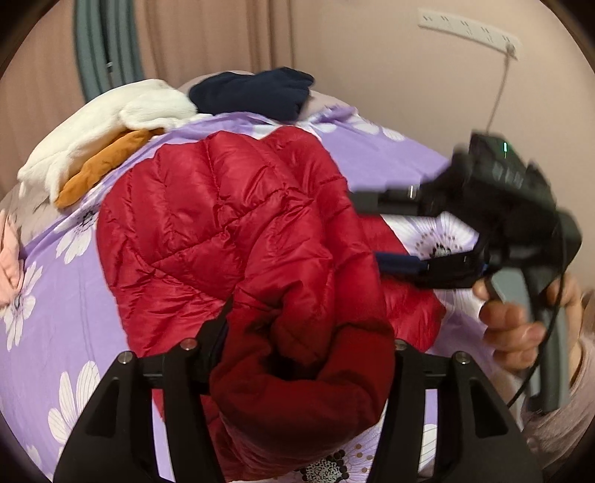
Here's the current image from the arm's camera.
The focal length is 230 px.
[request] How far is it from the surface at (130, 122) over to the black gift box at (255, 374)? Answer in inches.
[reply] not found
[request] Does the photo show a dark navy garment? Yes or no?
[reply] yes
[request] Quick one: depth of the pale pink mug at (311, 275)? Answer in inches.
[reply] not in view
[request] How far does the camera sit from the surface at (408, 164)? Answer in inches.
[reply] 16.7
